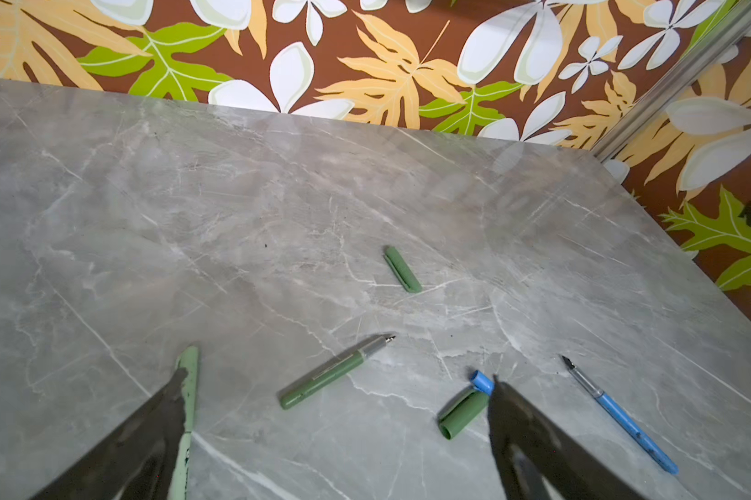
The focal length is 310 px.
(1) Does forward motion of 300 mm put the gripper's fingertips on the near side of the point level with the blue pen located at (619, 415)?
Solution: No.
(2) gripper needs to avoid the pale green pen located at (190, 385) — move left or right?
Solution: Right.
(3) To avoid the blue pen located at (619, 415), does the gripper go right or left?
Solution: Left.
